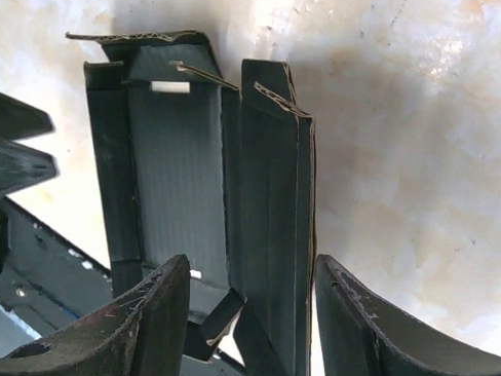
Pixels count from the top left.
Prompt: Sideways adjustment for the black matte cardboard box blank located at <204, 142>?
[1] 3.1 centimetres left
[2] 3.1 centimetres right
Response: [1]

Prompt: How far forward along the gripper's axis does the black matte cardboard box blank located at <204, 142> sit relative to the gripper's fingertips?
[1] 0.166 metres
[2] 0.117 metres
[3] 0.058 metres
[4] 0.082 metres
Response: [2]

